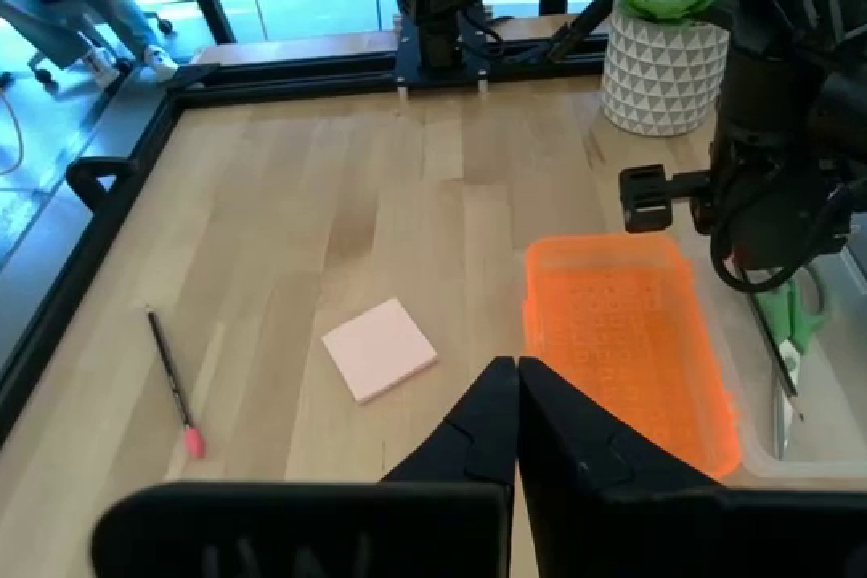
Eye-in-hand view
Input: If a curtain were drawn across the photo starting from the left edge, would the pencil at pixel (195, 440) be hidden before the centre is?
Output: Yes
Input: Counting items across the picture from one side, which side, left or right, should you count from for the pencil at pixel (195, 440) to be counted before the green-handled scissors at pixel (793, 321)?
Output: Left
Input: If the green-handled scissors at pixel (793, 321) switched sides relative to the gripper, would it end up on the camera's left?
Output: Yes
